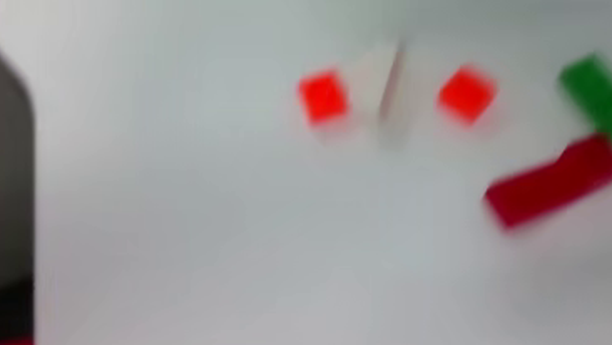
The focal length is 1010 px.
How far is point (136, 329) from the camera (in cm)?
35.5
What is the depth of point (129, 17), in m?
0.430
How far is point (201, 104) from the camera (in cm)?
40.2
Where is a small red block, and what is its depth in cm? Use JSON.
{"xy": [469, 92], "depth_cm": 38.8}
